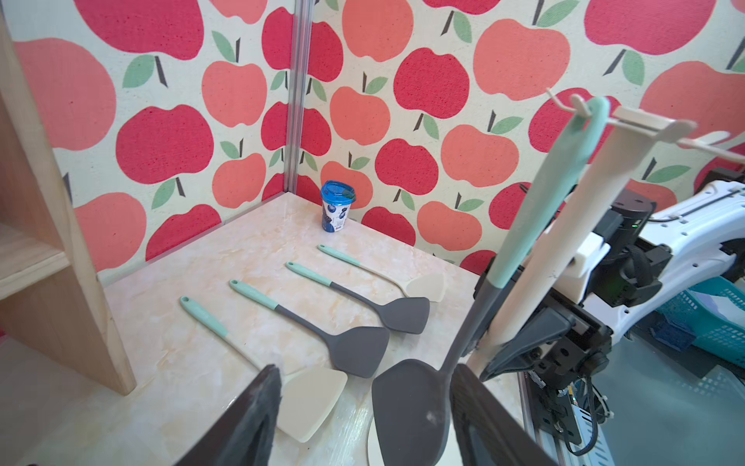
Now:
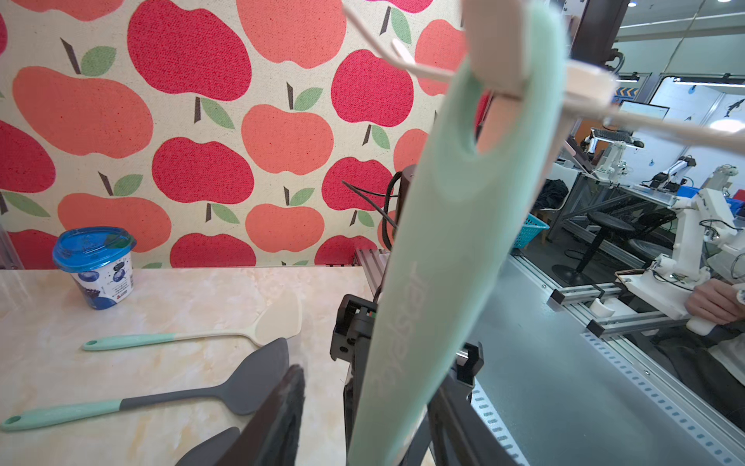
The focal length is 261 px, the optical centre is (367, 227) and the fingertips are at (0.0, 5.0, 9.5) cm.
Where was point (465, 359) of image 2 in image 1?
[584, 328]
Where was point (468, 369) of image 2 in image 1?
[585, 339]
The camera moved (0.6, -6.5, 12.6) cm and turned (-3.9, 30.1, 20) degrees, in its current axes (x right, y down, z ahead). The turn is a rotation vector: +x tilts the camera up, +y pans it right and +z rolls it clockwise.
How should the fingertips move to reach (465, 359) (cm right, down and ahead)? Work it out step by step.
Same point in image 1: (584, 328)
Lens distortion: small
Without the rotation = (584, 328) rotated by (3.9, -30.1, -20) degrees = (424, 247)
Shift in y = 247 - 359 = -112 px
Pixels from centre = 247 - 227 = 20 px
Depth = (focal length * move down - pixels from centre * move ahead) / shift = (261 * (-6.5) - 20 * 12.6) / (-112) = (-1696.5 - 252) / (-112) = -1948.5 / (-112) = 17.4 cm
Right of the camera: about 6.5 cm
Down from the camera: about 8.2 cm
Offset = (right, down, depth) - fingertips = (6.5, 8.2, 17.4) - (0.0, 5.0, 9.5) = (6.5, 3.2, 7.9) cm
If I closed now, would that point be between the fingertips? no
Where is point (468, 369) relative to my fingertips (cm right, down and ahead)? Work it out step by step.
Same point in image 1: (585, 339)
Lens distortion: small
Without the rotation = (585, 339) rotated by (3.9, -30.1, -20) degrees = (427, 255)
Shift in y = 255 - 369 = -114 px
Pixels from centre = 255 - 227 = 28 px
Depth = (focal length * move down - pixels from centre * move ahead) / shift = (261 * (-6.5) - 28 * 12.6) / (-114) = (-1696.5 - 352.8) / (-114) = -2049.3 / (-114) = 18.0 cm
Right of the camera: about 7.0 cm
Down from the camera: about 9.2 cm
Offset = (right, down, depth) - fingertips = (7.0, 9.2, 18.0) - (0.0, 5.0, 9.5) = (7.0, 4.2, 8.5) cm
If I closed now, would that point be between the fingertips? no
